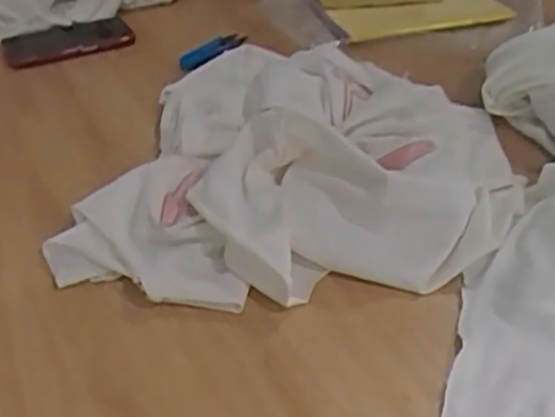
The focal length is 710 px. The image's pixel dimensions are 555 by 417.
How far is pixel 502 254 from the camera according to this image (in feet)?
1.90

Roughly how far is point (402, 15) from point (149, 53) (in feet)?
1.29

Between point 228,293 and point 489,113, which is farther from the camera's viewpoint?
point 489,113

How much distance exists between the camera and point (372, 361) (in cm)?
53.4

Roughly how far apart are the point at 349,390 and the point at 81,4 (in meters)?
0.77

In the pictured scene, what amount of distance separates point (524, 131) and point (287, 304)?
354mm

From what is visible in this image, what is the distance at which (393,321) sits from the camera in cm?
56.2

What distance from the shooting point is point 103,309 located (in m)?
0.58

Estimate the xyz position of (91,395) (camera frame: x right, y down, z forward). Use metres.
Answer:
(-0.132, 0.133, 0.510)

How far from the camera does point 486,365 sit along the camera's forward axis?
52.3 centimetres

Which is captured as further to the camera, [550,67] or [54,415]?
[550,67]

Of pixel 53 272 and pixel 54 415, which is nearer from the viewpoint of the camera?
pixel 54 415

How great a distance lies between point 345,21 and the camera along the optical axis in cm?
109.3

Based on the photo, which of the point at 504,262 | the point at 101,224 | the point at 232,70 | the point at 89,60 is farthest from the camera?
the point at 89,60

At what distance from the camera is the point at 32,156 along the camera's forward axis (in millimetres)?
763

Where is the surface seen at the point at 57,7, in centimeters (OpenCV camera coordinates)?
(-32.2, -29.3, 103.4)

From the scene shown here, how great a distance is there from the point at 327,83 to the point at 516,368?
12.85 inches

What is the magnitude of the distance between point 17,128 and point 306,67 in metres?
0.33

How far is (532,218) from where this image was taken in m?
0.58

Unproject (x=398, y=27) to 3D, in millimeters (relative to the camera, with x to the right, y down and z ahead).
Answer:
(182, -272, 1062)

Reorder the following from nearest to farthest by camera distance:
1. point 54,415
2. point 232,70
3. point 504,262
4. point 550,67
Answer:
point 54,415 → point 504,262 → point 550,67 → point 232,70

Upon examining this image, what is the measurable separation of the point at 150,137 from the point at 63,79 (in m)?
0.22

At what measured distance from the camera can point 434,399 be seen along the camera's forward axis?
1.635 ft
